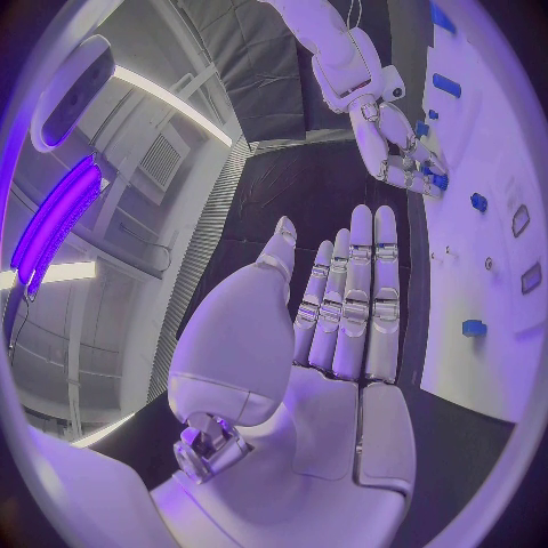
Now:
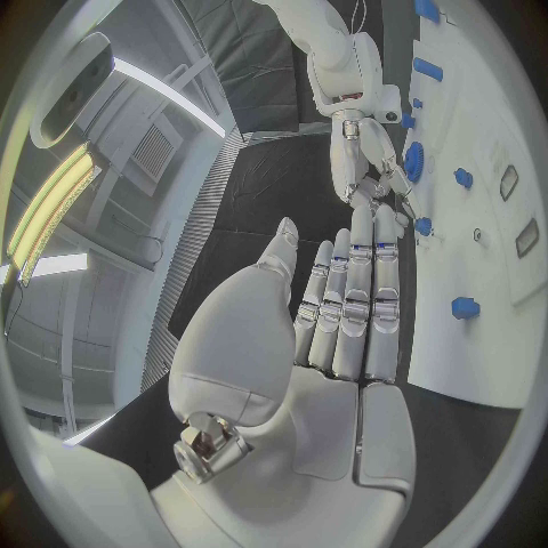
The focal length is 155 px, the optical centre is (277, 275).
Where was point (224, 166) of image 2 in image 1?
[231, 175]
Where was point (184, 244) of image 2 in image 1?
[192, 253]
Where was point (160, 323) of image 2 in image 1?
[167, 331]
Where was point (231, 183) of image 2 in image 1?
[238, 192]
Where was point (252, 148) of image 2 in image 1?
[259, 158]
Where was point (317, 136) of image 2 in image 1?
[324, 144]
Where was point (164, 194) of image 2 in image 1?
[172, 203]
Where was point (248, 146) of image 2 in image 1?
[255, 155]
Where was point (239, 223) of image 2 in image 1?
[247, 232]
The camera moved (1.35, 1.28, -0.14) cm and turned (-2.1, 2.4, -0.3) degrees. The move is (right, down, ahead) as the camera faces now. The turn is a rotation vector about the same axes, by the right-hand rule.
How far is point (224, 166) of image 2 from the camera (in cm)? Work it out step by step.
Match in image 1: (231, 175)
Lens distortion: too large to triangulate
Depth ≈ 131.4 cm
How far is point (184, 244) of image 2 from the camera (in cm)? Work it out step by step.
Match in image 1: (192, 253)
Lens distortion: too large to triangulate
Depth ≈ 128.2 cm
